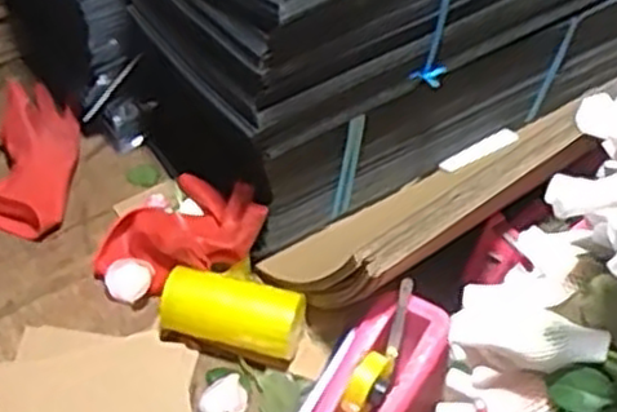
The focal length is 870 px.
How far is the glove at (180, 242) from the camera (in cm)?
82.2
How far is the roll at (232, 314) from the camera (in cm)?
77.9
